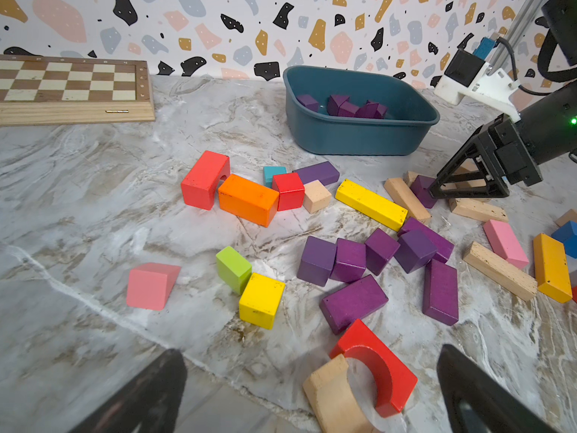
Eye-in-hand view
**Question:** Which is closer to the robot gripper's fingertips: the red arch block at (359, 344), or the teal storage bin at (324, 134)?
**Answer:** The red arch block.

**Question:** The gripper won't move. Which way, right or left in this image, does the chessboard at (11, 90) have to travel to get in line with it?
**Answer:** Right.

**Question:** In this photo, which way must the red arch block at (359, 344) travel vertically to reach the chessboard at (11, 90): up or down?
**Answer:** Up.

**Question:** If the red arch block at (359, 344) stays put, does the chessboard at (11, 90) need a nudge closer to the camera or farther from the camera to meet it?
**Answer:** Closer.

